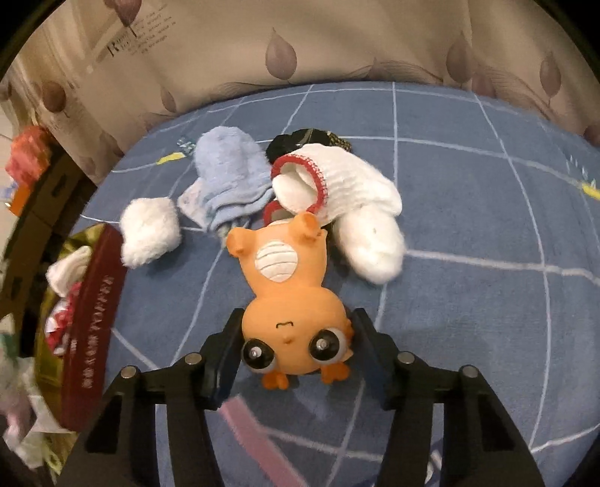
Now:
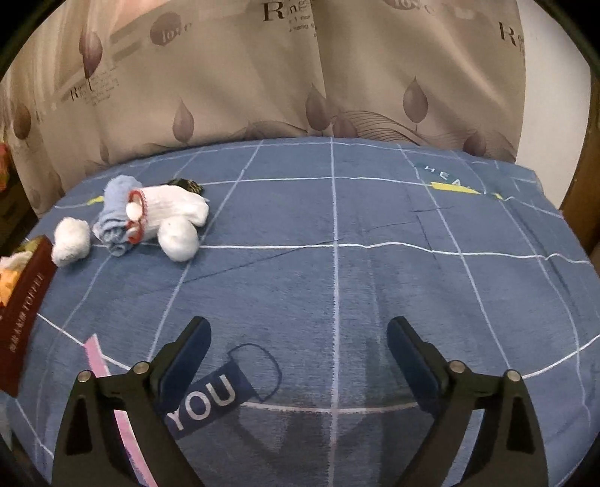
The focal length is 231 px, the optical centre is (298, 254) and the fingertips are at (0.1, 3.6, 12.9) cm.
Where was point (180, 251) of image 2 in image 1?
[390, 273]
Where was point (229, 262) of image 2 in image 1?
[445, 285]
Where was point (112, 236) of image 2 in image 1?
[234, 230]
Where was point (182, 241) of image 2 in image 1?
[396, 260]
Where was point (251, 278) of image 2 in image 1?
[477, 314]
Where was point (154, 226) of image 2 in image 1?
[329, 220]
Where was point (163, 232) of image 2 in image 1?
[361, 242]
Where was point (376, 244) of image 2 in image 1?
[568, 270]
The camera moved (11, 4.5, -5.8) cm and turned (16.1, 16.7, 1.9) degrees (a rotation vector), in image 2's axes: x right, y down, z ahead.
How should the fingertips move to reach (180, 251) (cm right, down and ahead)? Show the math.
Match in image 1: (390, 273)
Lens distortion: too large to triangulate
Depth by eye ≈ 17.2 cm
Right of the camera ≈ -9.7 cm
Down from the camera ≈ -0.2 cm
From the fingertips = (right, down, depth) − fingertips = (-9.7, -0.2, 17.2) − (0.1, 3.6, 12.9) = (-9.8, -3.8, 4.3) cm
Is that point where the fingertips would close? no
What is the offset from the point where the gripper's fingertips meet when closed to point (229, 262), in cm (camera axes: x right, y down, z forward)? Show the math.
Match in image 1: (445, 285)
Lens distortion: too large to triangulate
Depth by eye ≈ 18.6 cm
Right of the camera ≈ -5.7 cm
Down from the camera ≈ 0.7 cm
From the fingertips = (right, down, depth) − fingertips = (-5.7, 0.7, 18.6) − (0.1, 3.6, 12.9) = (-5.8, -2.9, 5.7) cm
Is that point where the fingertips would close? no
